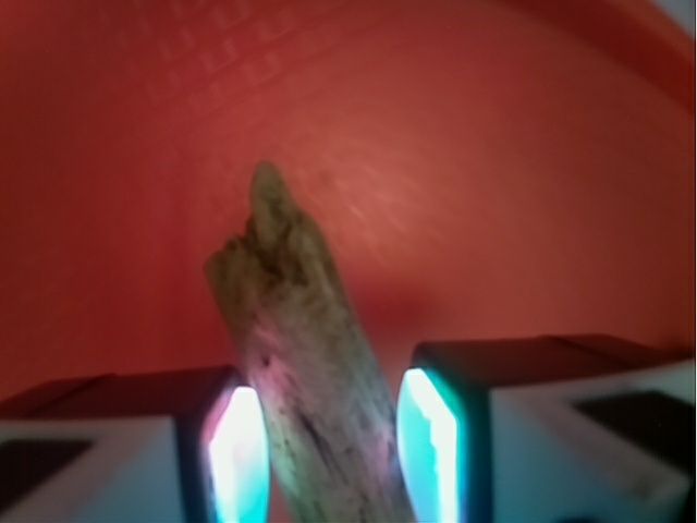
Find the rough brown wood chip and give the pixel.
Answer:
(310, 381)

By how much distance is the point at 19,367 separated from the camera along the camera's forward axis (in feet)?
0.430
